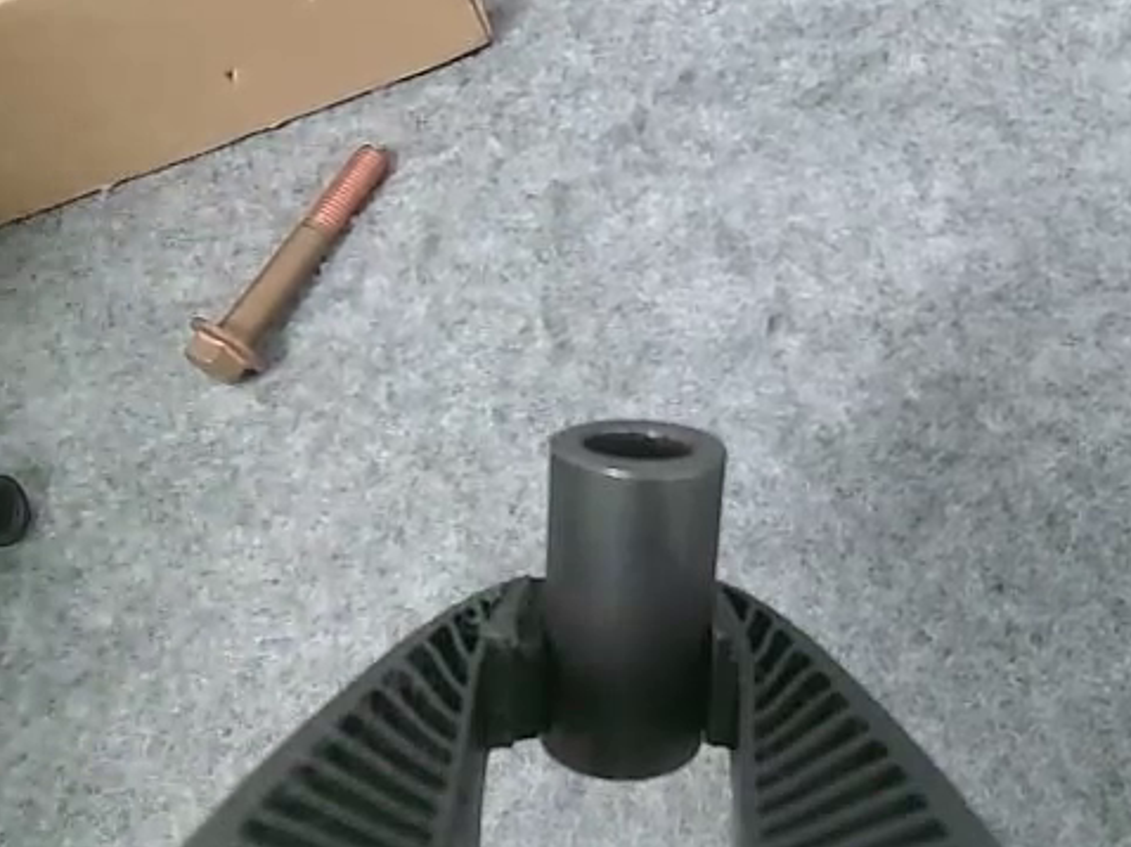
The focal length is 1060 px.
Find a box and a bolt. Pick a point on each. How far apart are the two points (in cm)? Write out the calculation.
Box: pixel (169, 34), depth ≈ 26.8 cm
Bolt: pixel (221, 351), depth ≈ 26.6 cm
Difference across the image ≈ 8.1 cm
Depth difference = 26.8 - 26.6 = 0.2 cm
Distance = √(difference across the image² + depth difference²) = √(8.1² + 0.2²) = 8.1 cm
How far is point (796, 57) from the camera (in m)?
0.293
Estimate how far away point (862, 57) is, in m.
0.290
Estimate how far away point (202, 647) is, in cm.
25.6
